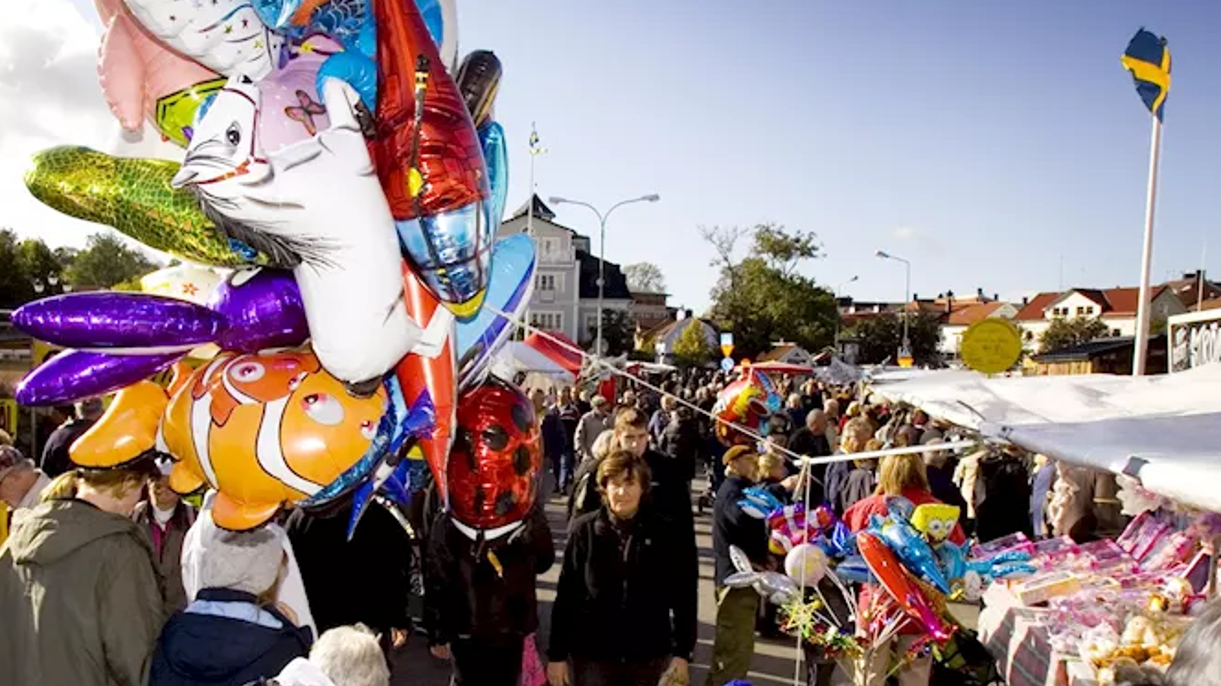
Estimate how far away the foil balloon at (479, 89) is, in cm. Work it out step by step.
Edge pixels: (493, 51), (475, 126)
Physical size: about 24.5 cm
Size in the image = sqrt((493 - 475)^2 + (126 - 51)^2) = 77 px
Focal length: about 1030 px
Distance = focal length * physical size / size in the image = 1030 * 24.5 / 77 = 327.7 cm
